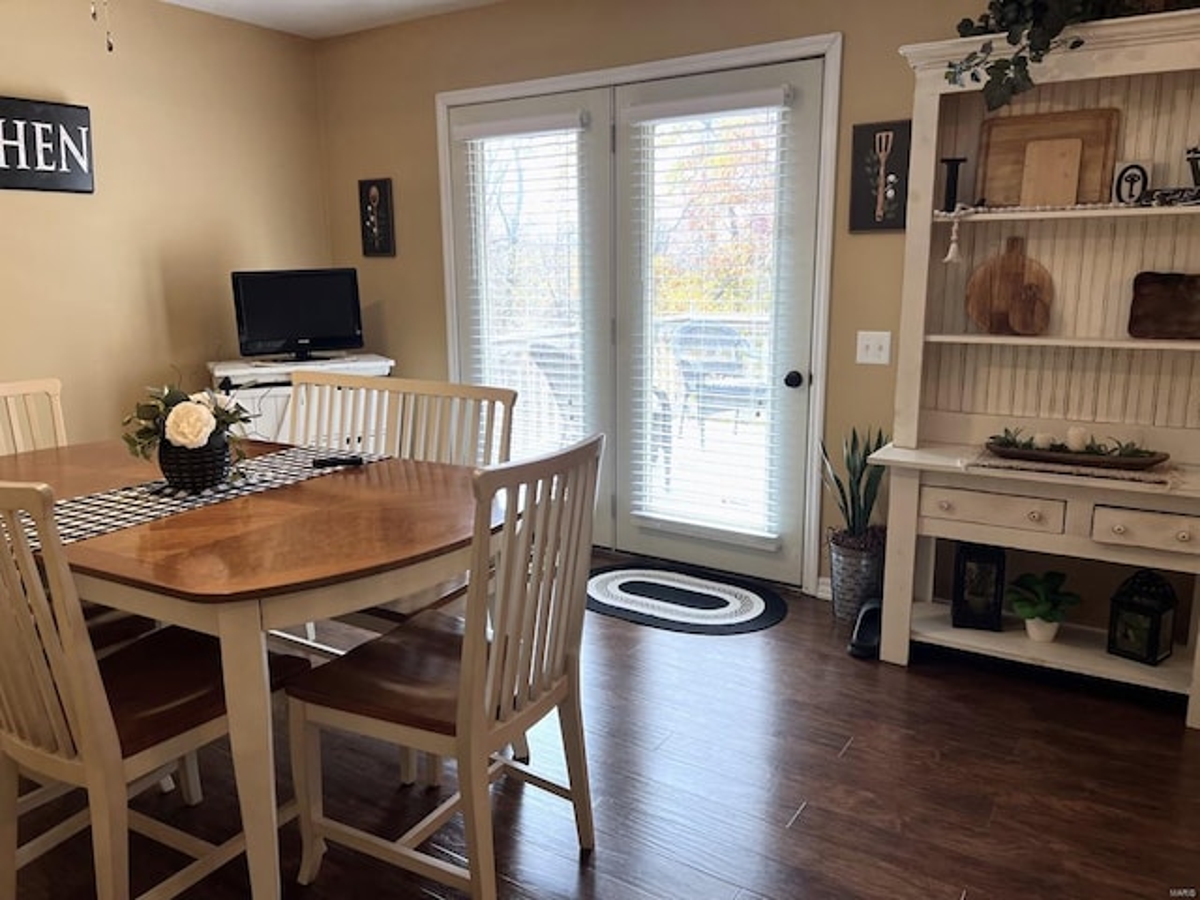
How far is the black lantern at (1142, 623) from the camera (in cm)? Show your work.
Opposite edges: (1142, 569), (1142, 664)
Actual size ≈ 28.9 cm
Apparent size = 664 - 569 = 95 px
Focal length ≈ 890 px
Distance from the camera = focal length * actual size / apparent size = 890 * 28.9 / 95 = 270.7 cm
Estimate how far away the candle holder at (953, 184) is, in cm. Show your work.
Opposite edges: (952, 156), (954, 211)
Actual size ≈ 18.0 cm
Apparent size = sqrt((954 - 952)^2 + (211 - 156)^2) = 55 px
Distance from the camera = focal length * actual size / apparent size = 890 * 18.0 / 55 = 291.3 cm
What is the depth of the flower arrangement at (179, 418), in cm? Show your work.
Opposite edges: (123, 421), (251, 420)
Actual size ≈ 30.5 cm
Apparent size = sqrt((251 - 123)^2 + (421 - 420)^2) = 128 px
Distance from the camera = focal length * actual size / apparent size = 890 * 30.5 / 128 = 212.1 cm
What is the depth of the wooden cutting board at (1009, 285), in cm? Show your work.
Opposite edges: (1010, 236), (1009, 336)
Actual size ≈ 32.8 cm
Apparent size = sqrt((1010 - 1009)^2 + (336 - 236)^2) = 100 px
Distance from the camera = focal length * actual size / apparent size = 890 * 32.8 / 100 = 291.9 cm
